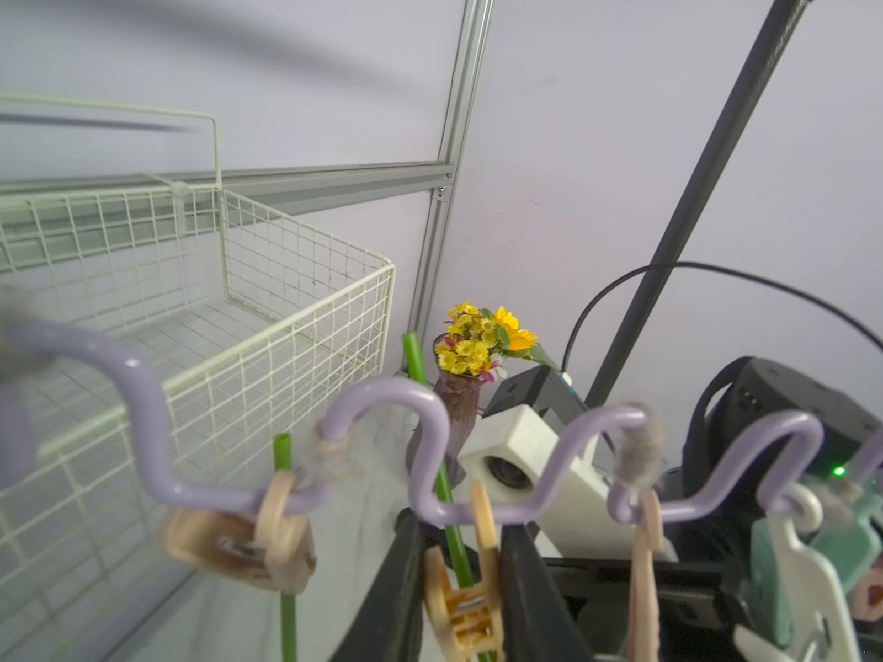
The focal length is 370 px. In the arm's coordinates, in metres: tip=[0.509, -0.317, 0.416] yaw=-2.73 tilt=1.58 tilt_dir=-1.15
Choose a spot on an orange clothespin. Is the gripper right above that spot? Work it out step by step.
Orange clothespin: at (462, 612)
Where the gripper would land: (465, 536)
Offset right in the picture ~ 0.001 m
Offset up in the picture ~ -0.013 m
Picture right, in the arm's axes = (cos(yaw), sin(yaw)) = (cos(-2.73), sin(-2.73)) = (-0.916, -0.400)
Picture up, in the arm's axes = (-sin(yaw), cos(yaw)) = (0.400, -0.916)
Move = offset right * picture right + offset up * picture up = 0.001 * (-0.916, -0.400) + (-0.013) * (0.400, -0.916) = (-0.006, 0.012) m
New position = tip + move = (0.509, -0.317) + (-0.006, 0.012) = (0.503, -0.305) m
Distance to move = sqrt((-0.006)**2 + 0.012**2) = 0.013 m
Lined up (within 0.02 m)? 0.013 < 0.02, so yes
